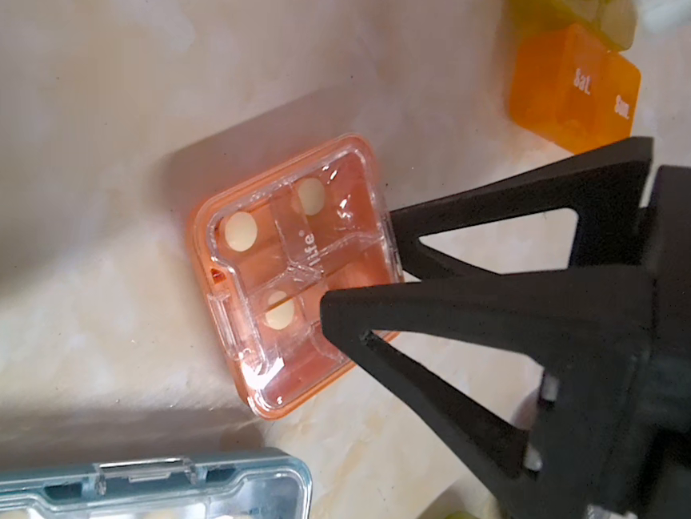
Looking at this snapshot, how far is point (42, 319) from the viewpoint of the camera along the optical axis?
0.426 feet

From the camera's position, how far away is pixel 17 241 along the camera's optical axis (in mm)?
124

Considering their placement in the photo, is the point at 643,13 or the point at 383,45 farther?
the point at 383,45

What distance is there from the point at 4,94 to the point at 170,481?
0.106 meters

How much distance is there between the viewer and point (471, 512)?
10.54 inches

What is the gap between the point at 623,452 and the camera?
0.124 m

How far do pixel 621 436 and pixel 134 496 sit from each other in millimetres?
112

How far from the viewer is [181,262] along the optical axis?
15.7 cm

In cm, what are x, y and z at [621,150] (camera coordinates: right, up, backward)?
(7.6, 2.9, -17.9)

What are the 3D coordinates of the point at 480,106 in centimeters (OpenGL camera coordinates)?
(5.3, 6.0, -24.6)

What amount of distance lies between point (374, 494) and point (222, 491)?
0.295ft

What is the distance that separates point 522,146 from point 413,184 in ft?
0.235

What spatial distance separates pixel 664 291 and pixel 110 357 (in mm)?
131

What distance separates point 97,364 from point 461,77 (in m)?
0.178

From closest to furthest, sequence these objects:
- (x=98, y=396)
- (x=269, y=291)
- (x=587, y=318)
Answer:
(x=587, y=318) < (x=98, y=396) < (x=269, y=291)

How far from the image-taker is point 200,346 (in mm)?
164

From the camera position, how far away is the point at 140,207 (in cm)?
14.7

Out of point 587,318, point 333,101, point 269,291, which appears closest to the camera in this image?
point 587,318

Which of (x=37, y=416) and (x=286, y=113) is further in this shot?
(x=286, y=113)

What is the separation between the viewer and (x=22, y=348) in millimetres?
127

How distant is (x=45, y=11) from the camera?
0.412ft

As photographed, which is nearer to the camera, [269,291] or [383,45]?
[269,291]

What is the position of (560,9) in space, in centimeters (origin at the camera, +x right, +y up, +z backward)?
(8.2, 9.4, -24.6)
